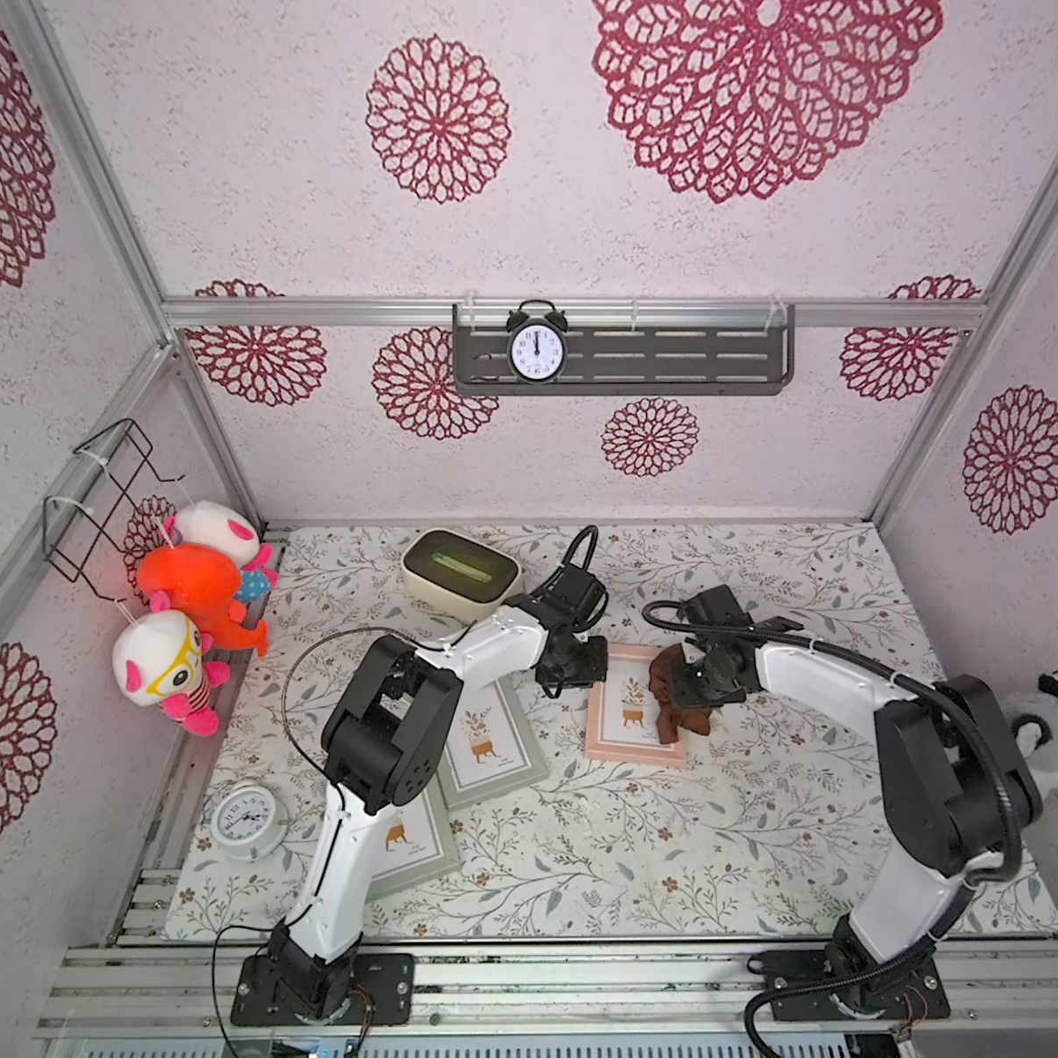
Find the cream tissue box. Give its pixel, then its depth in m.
(445, 575), 1.079 m
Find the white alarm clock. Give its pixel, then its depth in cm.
(250, 820), 84.6 cm
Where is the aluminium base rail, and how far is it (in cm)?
(1044, 987), 77.1 cm
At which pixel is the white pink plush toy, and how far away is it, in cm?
(216, 526), 95.8 cm
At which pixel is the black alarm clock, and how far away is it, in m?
(537, 331), 0.906 m
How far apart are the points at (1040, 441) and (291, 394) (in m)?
1.102
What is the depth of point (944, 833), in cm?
48.1
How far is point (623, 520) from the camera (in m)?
1.270
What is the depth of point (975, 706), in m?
0.505
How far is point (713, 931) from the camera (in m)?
0.799
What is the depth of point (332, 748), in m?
0.586
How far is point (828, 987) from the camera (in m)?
0.751
